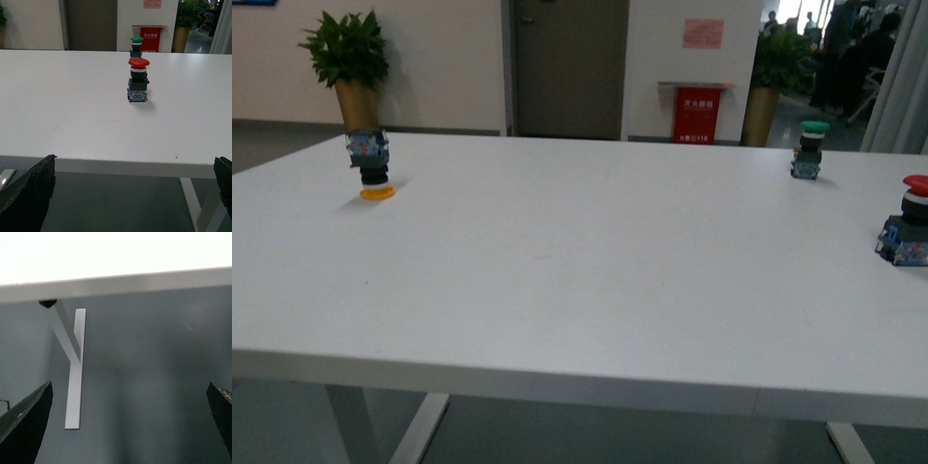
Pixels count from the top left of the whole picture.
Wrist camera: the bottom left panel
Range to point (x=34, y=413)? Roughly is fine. 8cm.
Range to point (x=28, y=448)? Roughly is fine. 8cm.
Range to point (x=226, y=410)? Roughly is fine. 8cm.
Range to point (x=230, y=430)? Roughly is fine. 8cm.
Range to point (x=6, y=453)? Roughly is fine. 6cm.
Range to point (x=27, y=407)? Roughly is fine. 8cm.
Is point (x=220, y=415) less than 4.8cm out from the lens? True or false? False.
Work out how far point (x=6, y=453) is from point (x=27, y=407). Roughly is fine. 2cm.
